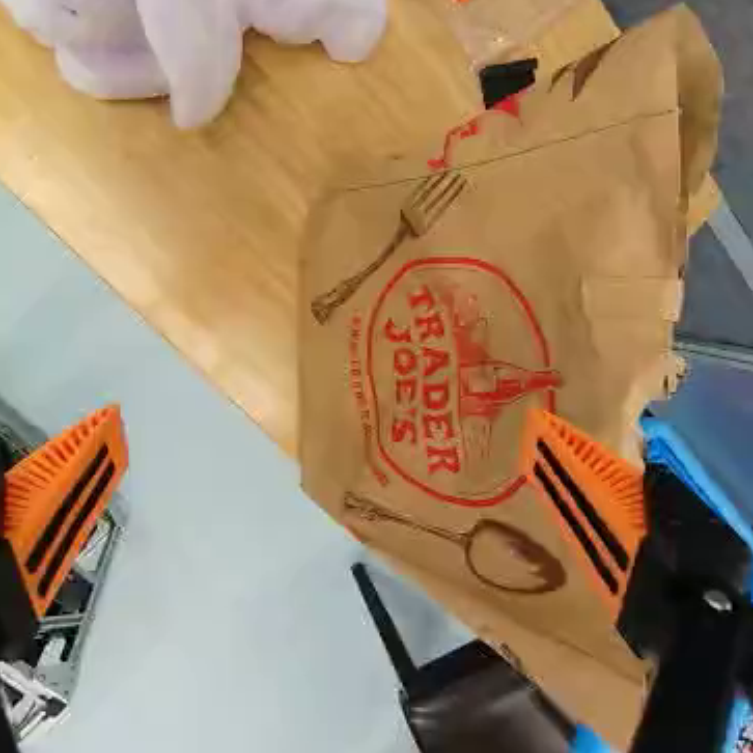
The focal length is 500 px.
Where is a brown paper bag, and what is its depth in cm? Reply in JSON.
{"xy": [488, 281], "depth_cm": 32.7}
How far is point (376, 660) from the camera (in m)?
1.39
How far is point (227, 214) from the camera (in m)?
0.48
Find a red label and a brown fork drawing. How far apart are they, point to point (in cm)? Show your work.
Red label: at (451, 401), depth ≈ 36.5 cm
Brown fork drawing: at (432, 198), depth ≈ 33.0 cm
Difference in the image plane ≈ 14.3 cm
Depth difference = 36.5 - 33.0 = 3.5 cm
Distance = sqrt(difference in the image plane^2 + depth difference^2) = sqrt(14.3^2 + 3.5^2) = 14.7 cm
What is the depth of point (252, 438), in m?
1.23
